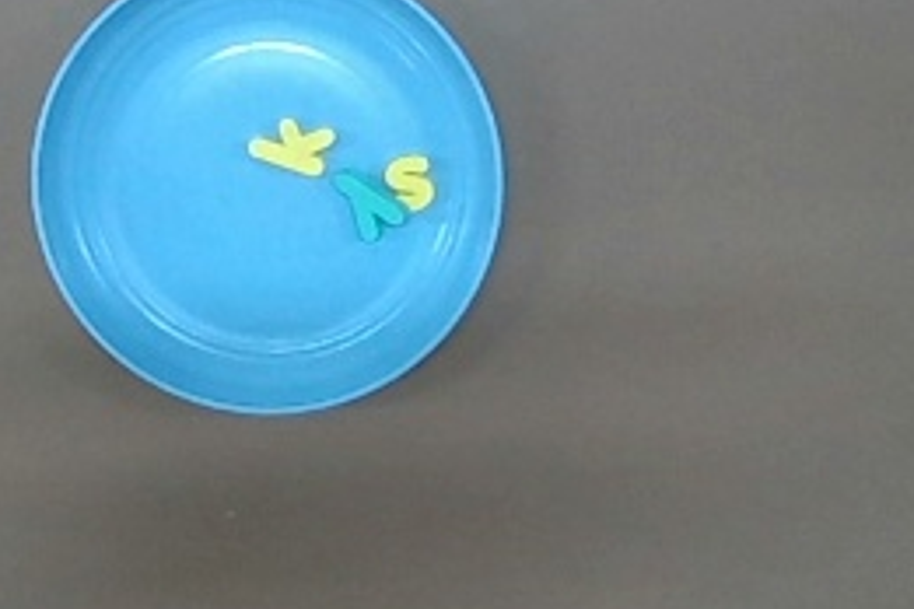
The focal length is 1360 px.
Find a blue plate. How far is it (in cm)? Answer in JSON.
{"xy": [260, 260], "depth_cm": 58.9}
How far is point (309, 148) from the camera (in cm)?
58.1
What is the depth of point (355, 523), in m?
0.615
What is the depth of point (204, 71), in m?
0.577
